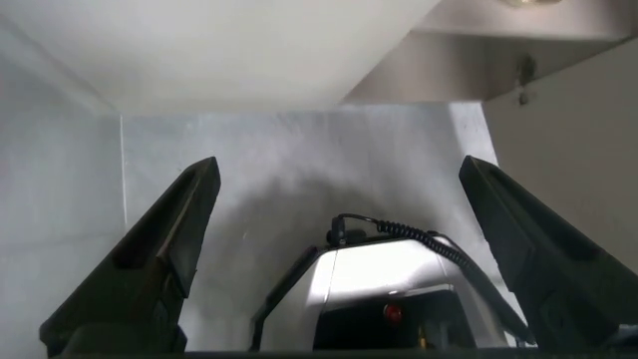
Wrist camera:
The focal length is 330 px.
Tell me if the spot at pixel x=448, y=152 is farther away than the spot at pixel x=237, y=172.
Yes
Quick one: depth of the spot at pixel x=116, y=183?
0.642 metres, roughly.
Length of the straight line joining the spot at pixel x=116, y=183 and the spot at pixel x=388, y=57?
The distance is about 0.623 metres.
How far from the camera would you say the spot at pixel x=323, y=285 is?
Its depth is about 0.536 metres.
I'm trying to tell which is farther from the camera, the spot at pixel x=388, y=57 or the spot at pixel x=370, y=260.
The spot at pixel x=388, y=57 is further away.
what depth is the spot at pixel x=135, y=191 at
It's roughly 0.686 metres from the lens.
